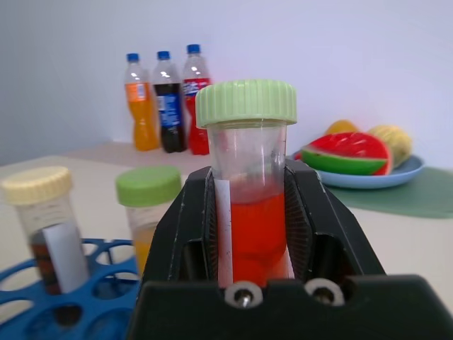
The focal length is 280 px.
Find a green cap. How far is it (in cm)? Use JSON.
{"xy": [238, 99], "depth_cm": 7.7}
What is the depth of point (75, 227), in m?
0.171
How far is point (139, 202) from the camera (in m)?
0.147
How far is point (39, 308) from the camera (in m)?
0.158
